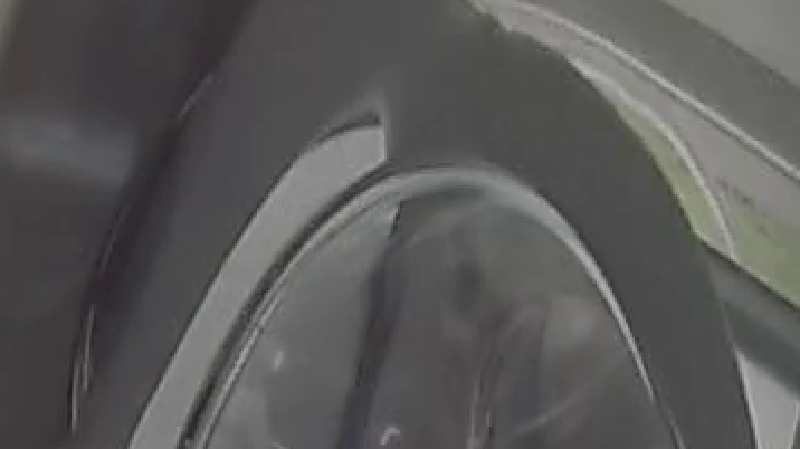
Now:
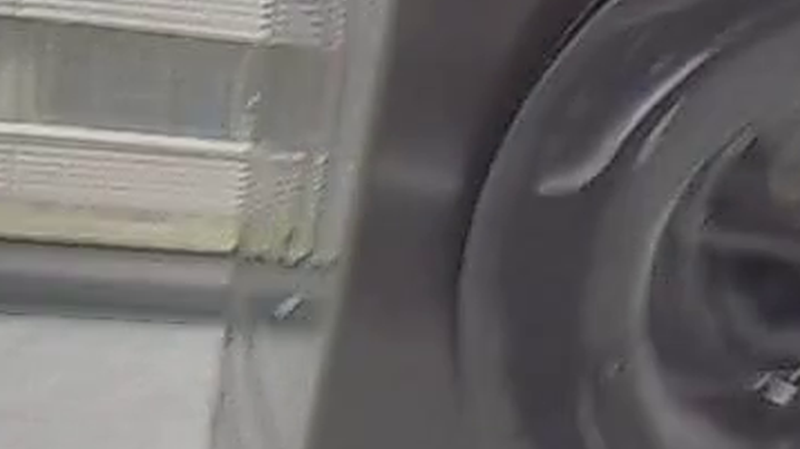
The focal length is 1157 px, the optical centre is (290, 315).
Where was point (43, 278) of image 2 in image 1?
out of view
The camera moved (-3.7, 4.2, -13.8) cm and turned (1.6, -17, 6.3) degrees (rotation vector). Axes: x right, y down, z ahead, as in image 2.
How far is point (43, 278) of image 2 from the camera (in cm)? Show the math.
Same point in image 1: out of view, so can't triangulate
Estimated depth ≈ 134.7 cm
